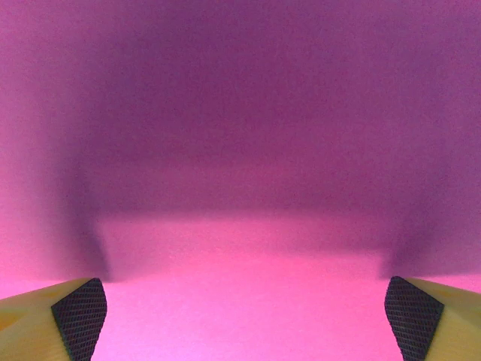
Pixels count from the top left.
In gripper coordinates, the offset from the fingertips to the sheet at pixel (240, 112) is 0.2 cm left, 5.4 cm up and 1.4 cm forward.
